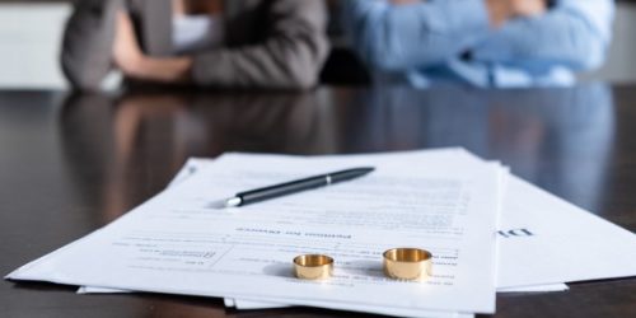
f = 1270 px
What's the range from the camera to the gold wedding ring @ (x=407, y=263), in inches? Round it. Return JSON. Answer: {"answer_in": 22}
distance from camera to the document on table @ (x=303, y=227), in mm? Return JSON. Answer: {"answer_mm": 646}
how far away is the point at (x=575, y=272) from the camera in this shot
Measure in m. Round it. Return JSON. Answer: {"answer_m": 0.59}
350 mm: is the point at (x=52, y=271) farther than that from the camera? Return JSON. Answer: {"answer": true}
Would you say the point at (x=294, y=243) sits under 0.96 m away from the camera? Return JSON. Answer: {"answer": true}
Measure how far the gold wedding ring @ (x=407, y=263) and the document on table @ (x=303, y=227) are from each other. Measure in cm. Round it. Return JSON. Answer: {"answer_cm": 10}
